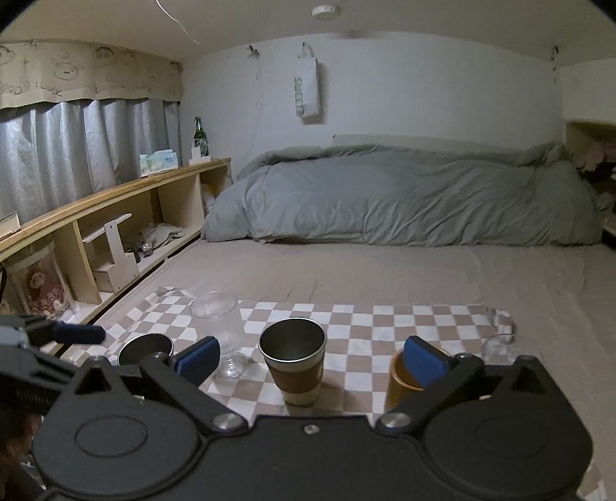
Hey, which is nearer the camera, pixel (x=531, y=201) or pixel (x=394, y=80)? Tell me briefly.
The nearer to the camera, of pixel (x=531, y=201) and pixel (x=394, y=80), is pixel (x=531, y=201).
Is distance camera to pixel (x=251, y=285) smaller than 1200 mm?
yes
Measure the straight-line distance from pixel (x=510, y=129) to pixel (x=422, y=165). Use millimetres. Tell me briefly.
Going straight from pixel (x=510, y=129) to pixel (x=422, y=165) covers 613 mm.
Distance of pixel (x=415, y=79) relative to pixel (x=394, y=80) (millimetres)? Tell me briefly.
The direct distance between pixel (x=394, y=80) and pixel (x=415, y=79) works out to 106 mm.
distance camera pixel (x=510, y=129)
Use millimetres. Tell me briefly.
Pixel (x=510, y=129) sits 1126 mm from the camera.
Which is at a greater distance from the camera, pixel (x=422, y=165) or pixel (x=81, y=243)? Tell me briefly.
Checking pixel (x=422, y=165) against pixel (x=81, y=243), the farther from the camera turns out to be pixel (x=422, y=165).
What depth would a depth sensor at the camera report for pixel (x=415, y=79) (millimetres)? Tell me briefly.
Seen from the camera, pixel (x=415, y=79) lies at a depth of 1126 mm.
